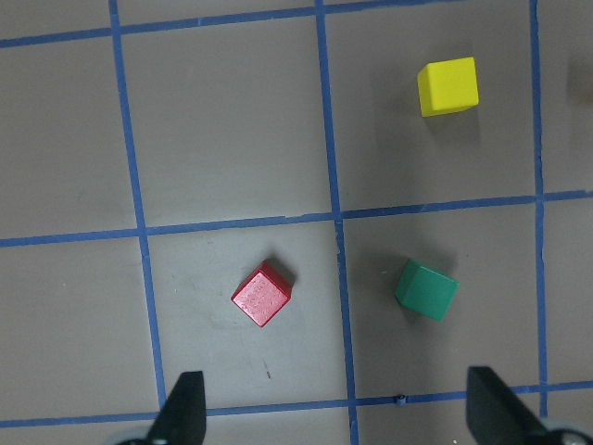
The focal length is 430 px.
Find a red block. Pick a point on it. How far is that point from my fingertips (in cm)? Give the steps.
Where the fingertips would meet: pixel (332, 378), depth: about 16.0 cm
Red block: pixel (264, 292), depth: about 48.1 cm
Forward = object depth - fingertip depth = 48.1 - 16.0 = 32.1 cm
Right of the fingertips: about -5.1 cm
Down from the fingertips: about 1.9 cm
Distance = sqrt(forward^2 + right^2 + down^2) = sqrt(32.1^2 + (-5.1)^2 + 1.9^2) = 32.6 cm
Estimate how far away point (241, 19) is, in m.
0.50
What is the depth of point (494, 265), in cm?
52.2
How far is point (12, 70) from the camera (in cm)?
51.0
